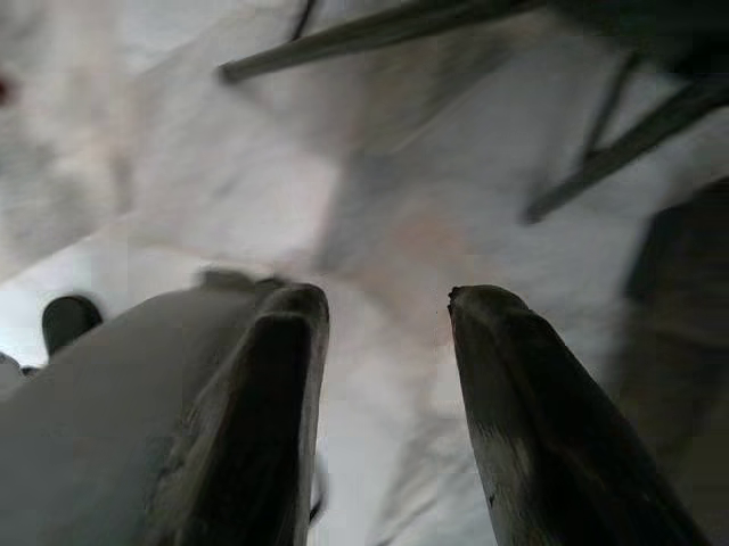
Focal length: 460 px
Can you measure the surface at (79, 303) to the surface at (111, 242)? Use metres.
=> Roughly 0.086 m.
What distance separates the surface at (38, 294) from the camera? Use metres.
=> That's 0.598 m.
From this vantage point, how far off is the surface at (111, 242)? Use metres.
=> It's 0.599 m away.
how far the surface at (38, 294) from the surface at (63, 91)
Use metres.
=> About 0.263 m, straight-line.
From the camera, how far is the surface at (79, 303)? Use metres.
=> Around 0.589 m.
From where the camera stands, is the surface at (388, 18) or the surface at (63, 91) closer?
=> The surface at (388, 18).
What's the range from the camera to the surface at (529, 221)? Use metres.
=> About 0.645 m from the camera.
